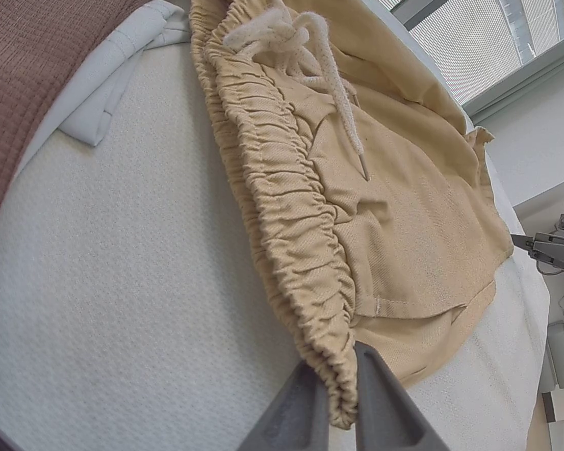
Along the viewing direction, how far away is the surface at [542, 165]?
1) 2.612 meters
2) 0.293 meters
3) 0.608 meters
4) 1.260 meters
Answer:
4
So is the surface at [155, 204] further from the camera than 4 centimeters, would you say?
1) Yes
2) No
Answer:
1
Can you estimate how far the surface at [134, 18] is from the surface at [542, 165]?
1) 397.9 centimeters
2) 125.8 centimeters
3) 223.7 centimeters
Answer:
3
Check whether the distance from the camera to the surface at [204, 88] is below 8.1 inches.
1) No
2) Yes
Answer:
2
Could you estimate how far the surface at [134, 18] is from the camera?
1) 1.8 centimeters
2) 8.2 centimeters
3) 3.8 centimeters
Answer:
2
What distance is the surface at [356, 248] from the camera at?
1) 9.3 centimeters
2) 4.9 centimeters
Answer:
1
